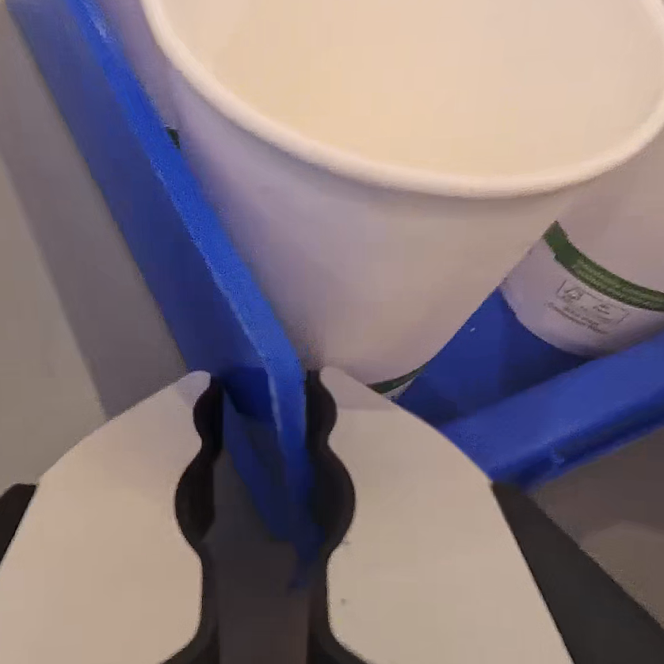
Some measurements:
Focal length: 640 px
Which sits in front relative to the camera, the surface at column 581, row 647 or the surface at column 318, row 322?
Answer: the surface at column 581, row 647
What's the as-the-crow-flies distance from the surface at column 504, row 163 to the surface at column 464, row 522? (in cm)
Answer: 8.3 centimetres
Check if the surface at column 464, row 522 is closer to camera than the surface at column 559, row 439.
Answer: yes
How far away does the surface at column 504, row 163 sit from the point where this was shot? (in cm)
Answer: 14.2 centimetres
